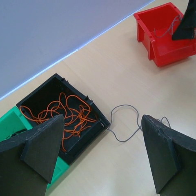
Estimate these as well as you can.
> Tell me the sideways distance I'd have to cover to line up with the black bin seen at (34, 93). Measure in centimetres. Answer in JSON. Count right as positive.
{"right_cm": -16.6}
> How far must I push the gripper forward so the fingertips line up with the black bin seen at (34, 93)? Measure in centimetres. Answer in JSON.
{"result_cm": 16.5}
